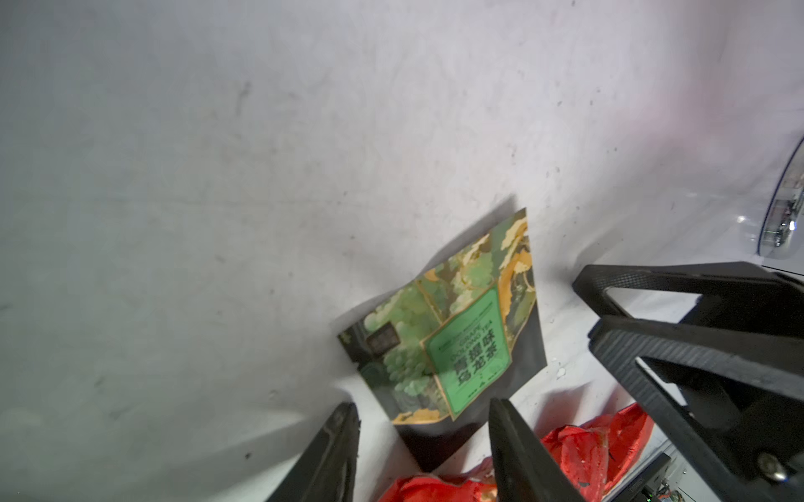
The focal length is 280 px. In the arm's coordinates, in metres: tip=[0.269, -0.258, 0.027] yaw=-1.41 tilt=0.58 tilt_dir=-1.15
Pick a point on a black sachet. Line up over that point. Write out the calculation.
Black sachet: at (448, 347)
Going straight down, the gripper lands at: (402, 393)
Error right in the image ≈ 0.020 m
Error up in the image ≈ 0.011 m
Image right, in the arm's axes = (cos(yaw), sin(yaw)) = (cos(-1.41), sin(-1.41)) = (0.160, -0.987)
Image up, in the arm's axes = (-sin(yaw), cos(yaw)) = (0.987, 0.160)
Move = error right × image right + error up × image up = 0.020 × (0.160, -0.987) + 0.011 × (0.987, 0.160) = (0.014, -0.018) m
Target = tip + move = (0.269, -0.258) + (0.014, -0.018) = (0.283, -0.276) m
Distance to move = √(0.014² + (-0.018)²) = 0.023 m
Lined up to begin with (within 0.02 m)? 0.023 ≥ 0.02, so no
